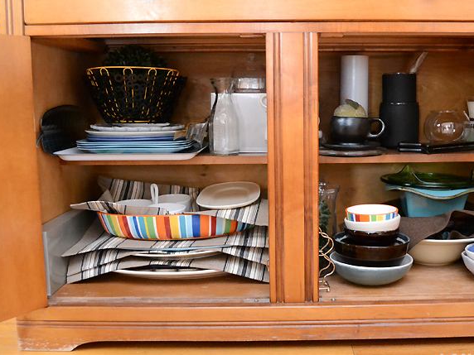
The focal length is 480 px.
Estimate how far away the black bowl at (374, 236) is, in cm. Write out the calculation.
Opposite edges: (345, 234), (398, 235)
Physical size ~ 13.1 cm
Size in the image = sqrt((398 - 345)**2 + (235 - 234)**2) = 53 px
Depth = focal length * physical size / size in the image = 480 * 13.1 / 53 = 118.6 cm
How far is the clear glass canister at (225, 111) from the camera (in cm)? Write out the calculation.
Opposite edges: (221, 77), (224, 155)
Physical size ~ 20.9 cm
Size in the image = sqrt((224 - 221)**2 + (155 - 77)**2) = 78 px
Depth = focal length * physical size / size in the image = 480 * 20.9 / 78 = 128.6 cm
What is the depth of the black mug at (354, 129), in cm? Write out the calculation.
Opposite edges: (330, 129), (384, 129)
Physical size ~ 14.6 cm
Size in the image = 384 - 330 = 54 px
Depth = focal length * physical size / size in the image = 480 * 14.6 / 54 = 129.8 cm
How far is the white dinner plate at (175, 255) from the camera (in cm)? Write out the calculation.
Opposite edges: (131, 256), (220, 252)
Physical size ~ 22.6 cm
Size in the image = sqrt((220 - 131)**2 + (256 - 252)**2) = 89 px
Depth = focal length * physical size / size in the image = 480 * 22.6 / 89 = 121.9 cm
